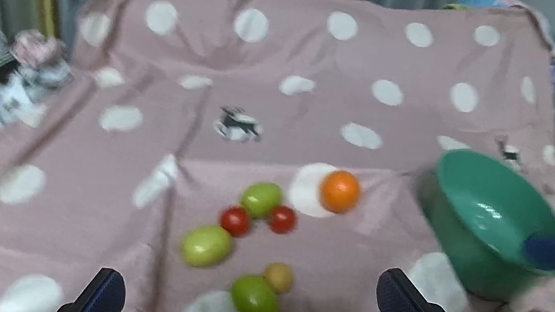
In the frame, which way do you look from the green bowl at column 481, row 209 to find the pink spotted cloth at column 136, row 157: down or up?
Up.
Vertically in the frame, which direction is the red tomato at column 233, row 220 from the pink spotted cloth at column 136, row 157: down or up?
Down.
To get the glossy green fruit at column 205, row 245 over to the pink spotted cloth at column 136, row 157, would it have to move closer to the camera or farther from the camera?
Farther.
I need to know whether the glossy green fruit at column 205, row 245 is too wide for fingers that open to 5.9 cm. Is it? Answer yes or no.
No.
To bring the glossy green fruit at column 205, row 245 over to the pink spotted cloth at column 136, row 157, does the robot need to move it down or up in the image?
Up.
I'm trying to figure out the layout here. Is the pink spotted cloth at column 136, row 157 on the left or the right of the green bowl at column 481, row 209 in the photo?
Left.
